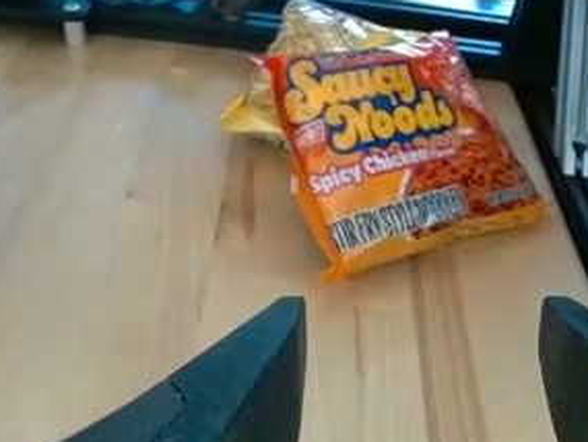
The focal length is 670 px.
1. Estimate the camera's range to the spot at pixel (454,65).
The camera sees the spot at pixel (454,65) at a depth of 36.2 cm.
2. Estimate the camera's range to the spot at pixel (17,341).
The camera sees the spot at pixel (17,341) at a depth of 27.5 cm.
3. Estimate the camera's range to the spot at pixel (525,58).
The camera sees the spot at pixel (525,58) at a depth of 45.9 cm.
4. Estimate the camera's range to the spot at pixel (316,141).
The camera sees the spot at pixel (316,141) at a depth of 30.9 cm.
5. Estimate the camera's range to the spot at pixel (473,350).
The camera sees the spot at pixel (473,350) at a depth of 29.0 cm.
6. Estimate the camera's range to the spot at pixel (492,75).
The camera sees the spot at pixel (492,75) at a depth of 47.3 cm.
